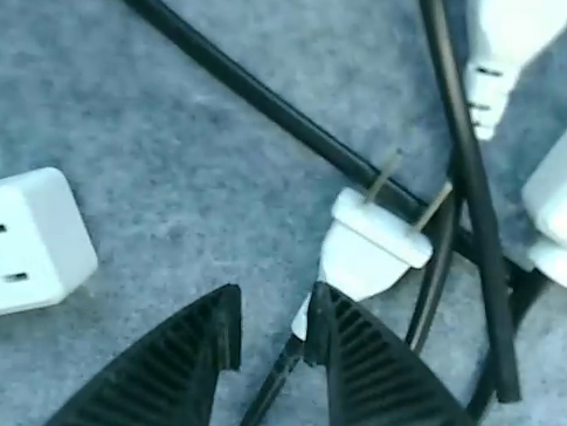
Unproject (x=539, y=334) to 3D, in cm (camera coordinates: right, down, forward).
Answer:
(6.6, 3.1, 13.7)

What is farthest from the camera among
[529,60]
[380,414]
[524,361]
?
[524,361]

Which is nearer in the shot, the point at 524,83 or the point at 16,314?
the point at 524,83

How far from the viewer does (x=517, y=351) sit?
139 millimetres

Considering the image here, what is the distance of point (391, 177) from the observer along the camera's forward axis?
0.416 feet

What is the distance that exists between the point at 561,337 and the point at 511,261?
0.026 m

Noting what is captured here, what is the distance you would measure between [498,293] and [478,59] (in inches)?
2.10

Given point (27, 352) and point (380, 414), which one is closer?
point (380, 414)

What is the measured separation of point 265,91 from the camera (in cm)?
12.0

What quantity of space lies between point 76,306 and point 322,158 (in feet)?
0.256

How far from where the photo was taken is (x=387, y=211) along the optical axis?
128 mm

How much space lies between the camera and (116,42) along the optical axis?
0.397ft

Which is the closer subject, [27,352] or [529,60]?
[529,60]

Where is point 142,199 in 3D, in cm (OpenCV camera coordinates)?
(-3.6, -0.3, 13.3)

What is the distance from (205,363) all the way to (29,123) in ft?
0.242

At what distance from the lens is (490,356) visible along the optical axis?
14.2cm

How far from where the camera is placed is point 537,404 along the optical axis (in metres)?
0.143

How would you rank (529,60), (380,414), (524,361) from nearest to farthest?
(380,414) < (529,60) < (524,361)

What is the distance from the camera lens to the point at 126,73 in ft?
0.404

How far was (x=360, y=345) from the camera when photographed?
4.18 inches

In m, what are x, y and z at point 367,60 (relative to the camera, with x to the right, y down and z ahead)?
(0.019, -0.035, 0.120)

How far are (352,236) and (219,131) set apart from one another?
4.1 centimetres

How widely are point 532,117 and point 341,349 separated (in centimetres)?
6.8
